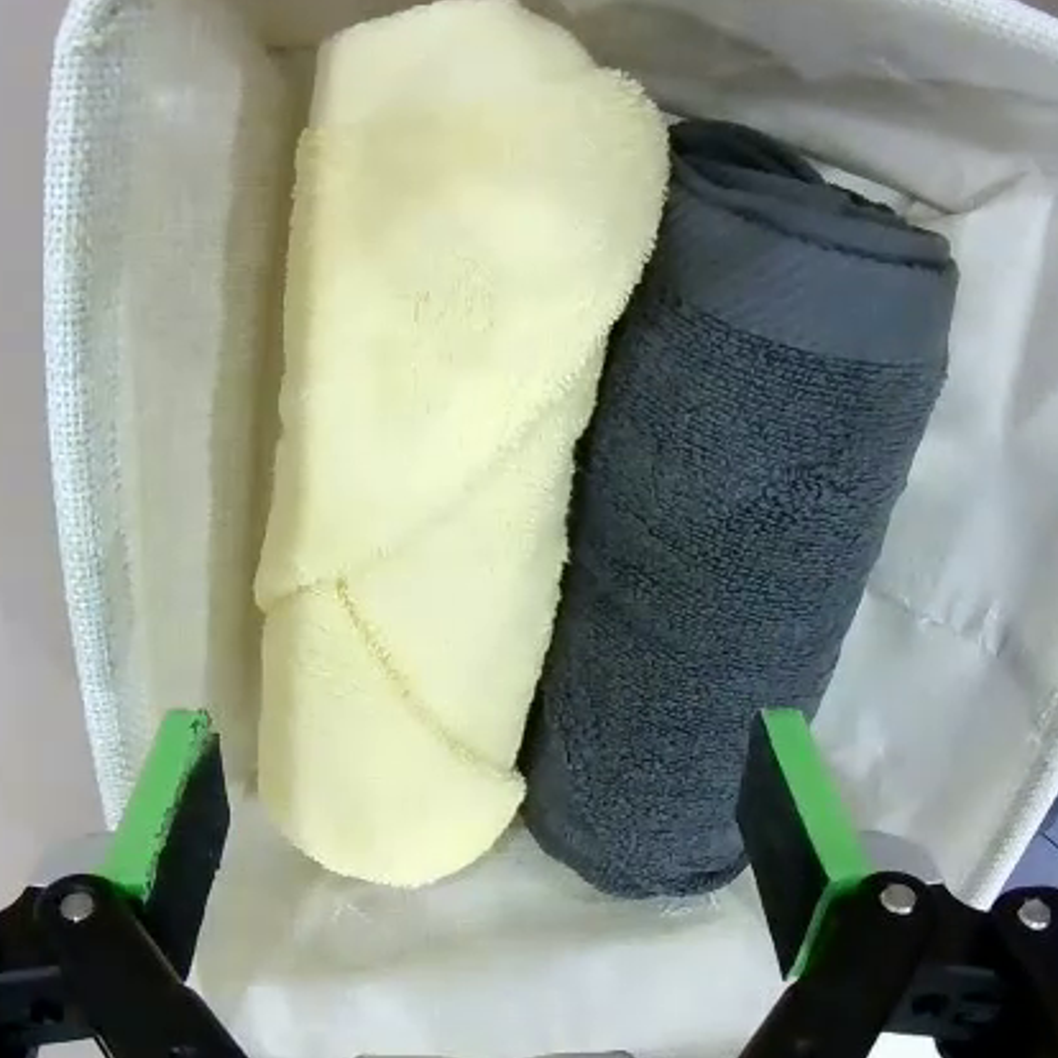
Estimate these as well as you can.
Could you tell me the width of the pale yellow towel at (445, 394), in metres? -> 0.066 metres.
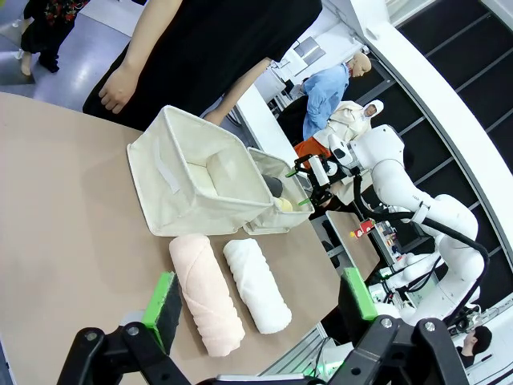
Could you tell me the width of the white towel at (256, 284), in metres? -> 0.083 metres.
